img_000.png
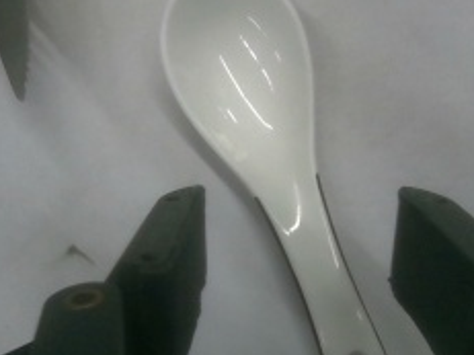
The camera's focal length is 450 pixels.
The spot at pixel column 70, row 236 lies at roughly fourteen centimetres from the camera.
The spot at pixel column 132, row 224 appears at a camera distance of fourteen centimetres.
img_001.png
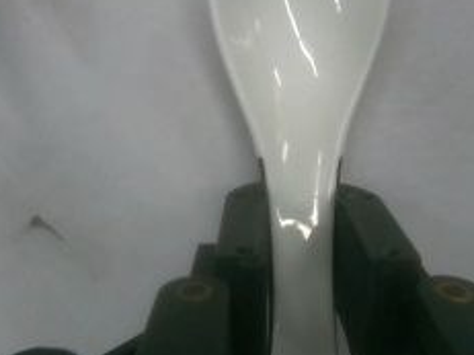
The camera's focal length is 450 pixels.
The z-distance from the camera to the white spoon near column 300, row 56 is nine centimetres.
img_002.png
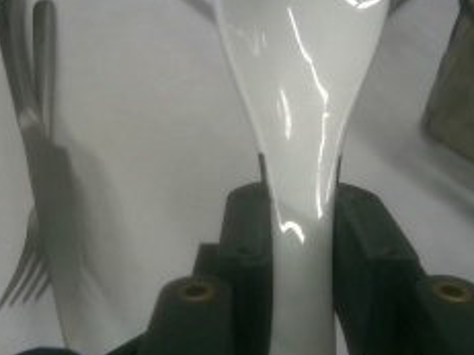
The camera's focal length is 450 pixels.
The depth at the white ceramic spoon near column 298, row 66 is nine centimetres.
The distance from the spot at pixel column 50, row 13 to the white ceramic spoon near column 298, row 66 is twenty-three centimetres.
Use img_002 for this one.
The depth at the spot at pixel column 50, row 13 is twenty-seven centimetres.
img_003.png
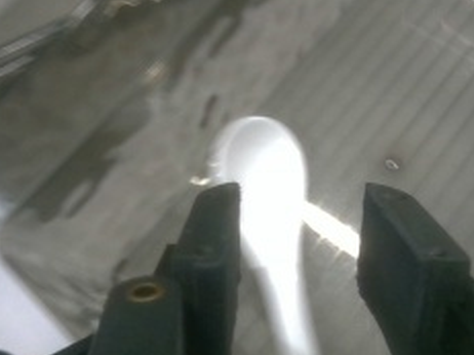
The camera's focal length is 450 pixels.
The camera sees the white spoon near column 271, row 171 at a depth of twenty centimetres.
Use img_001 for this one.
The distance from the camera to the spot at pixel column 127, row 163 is twelve centimetres.
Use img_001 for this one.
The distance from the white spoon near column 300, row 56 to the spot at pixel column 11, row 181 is eight centimetres.
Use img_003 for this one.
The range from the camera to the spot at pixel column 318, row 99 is twenty-three centimetres.
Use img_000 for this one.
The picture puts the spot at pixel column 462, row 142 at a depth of fourteen centimetres.
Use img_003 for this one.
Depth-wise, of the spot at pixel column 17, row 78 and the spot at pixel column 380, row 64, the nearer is the spot at pixel column 17, row 78.
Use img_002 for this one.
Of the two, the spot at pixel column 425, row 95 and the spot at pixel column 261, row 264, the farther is the spot at pixel column 425, row 95.
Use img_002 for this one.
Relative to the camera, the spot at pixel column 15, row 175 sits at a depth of twenty-three centimetres.
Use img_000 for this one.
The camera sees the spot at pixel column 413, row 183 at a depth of fourteen centimetres.
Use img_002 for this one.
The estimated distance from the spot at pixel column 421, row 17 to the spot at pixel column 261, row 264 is twenty-one centimetres.
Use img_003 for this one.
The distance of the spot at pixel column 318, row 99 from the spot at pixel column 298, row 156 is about four centimetres.
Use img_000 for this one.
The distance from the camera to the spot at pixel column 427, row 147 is fourteen centimetres.
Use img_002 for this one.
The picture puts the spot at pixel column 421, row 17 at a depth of twenty-three centimetres.
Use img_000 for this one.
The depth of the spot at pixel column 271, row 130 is fourteen centimetres.
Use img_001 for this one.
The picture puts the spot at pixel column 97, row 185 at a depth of twelve centimetres.
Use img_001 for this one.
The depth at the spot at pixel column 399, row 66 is eleven centimetres.
